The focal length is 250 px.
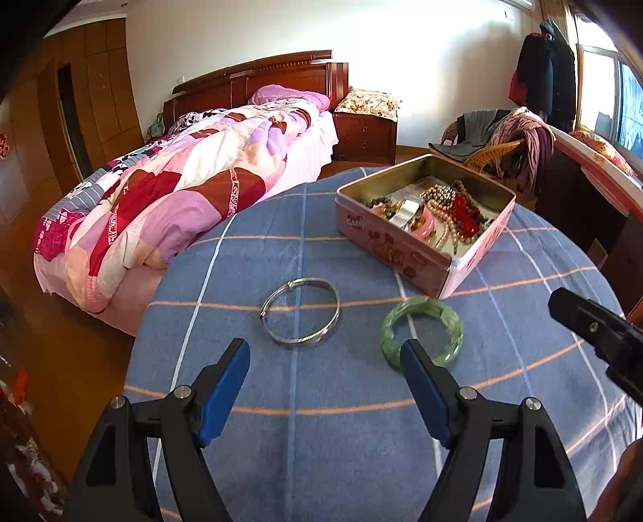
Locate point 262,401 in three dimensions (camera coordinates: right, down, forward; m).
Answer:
(-0.041, 0.083, 0.146)

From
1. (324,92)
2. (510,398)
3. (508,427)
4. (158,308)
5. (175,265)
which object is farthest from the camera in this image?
(324,92)

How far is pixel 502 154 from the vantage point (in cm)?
76.3

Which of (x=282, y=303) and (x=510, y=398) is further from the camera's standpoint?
(x=282, y=303)

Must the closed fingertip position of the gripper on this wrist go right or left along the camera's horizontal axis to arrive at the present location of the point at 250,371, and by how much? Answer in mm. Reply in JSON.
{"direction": "left", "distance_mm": 52}

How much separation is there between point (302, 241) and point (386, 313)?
0.384 ft

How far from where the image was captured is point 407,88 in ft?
5.512

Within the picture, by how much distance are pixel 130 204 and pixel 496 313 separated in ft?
2.799

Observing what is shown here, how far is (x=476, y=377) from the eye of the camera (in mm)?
145

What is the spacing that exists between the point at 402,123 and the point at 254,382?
2482mm

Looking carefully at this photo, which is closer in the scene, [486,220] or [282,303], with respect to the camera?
[282,303]

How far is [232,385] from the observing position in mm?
87

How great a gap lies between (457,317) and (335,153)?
207.8cm

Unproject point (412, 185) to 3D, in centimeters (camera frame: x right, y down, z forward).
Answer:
(12.9, -13.4, 33.1)

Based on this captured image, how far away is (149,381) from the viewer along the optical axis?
0.473ft

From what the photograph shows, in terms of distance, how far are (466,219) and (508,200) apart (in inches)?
3.53

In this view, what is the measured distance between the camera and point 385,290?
21.0 centimetres

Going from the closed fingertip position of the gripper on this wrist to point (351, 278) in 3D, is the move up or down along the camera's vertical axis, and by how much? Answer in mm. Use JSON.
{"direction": "up", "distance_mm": 33}

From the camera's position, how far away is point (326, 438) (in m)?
0.128

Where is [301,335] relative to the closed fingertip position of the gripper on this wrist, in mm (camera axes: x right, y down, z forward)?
(-17, 10, 53)

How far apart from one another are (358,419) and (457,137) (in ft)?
5.210

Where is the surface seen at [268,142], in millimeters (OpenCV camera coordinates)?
(-196, -472, 765)

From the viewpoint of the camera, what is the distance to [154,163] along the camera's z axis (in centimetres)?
64.1

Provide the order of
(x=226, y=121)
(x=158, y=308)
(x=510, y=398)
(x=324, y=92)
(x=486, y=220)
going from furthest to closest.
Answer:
(x=324, y=92) → (x=226, y=121) → (x=486, y=220) → (x=158, y=308) → (x=510, y=398)

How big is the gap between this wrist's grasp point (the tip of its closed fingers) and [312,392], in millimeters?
47

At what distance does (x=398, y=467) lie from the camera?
0.110 m

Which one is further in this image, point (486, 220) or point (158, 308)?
point (486, 220)
